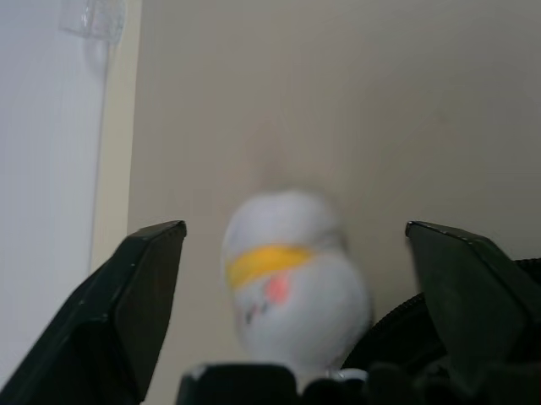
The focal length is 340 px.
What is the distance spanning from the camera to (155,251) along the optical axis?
7.6 cm

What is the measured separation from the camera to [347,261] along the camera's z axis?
0.115 meters

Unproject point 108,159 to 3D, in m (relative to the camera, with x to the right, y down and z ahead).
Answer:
(-0.239, -0.068, 0.492)

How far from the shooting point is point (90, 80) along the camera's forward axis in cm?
52.2

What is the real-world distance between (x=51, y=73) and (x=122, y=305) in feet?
1.868

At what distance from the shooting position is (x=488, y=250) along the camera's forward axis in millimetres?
72

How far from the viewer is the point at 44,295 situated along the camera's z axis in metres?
0.477

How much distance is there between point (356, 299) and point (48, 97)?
21.98 inches

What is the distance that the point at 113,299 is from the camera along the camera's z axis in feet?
0.196

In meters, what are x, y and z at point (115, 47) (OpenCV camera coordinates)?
(-0.231, -0.234, 0.492)

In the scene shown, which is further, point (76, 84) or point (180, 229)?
point (76, 84)

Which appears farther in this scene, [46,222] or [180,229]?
[46,222]

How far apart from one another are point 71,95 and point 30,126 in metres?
0.075

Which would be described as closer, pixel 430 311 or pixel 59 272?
pixel 430 311

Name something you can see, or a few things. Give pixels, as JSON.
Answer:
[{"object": "yellow band", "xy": [270, 259]}]

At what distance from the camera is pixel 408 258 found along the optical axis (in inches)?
3.83

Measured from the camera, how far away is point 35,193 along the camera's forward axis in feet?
1.570
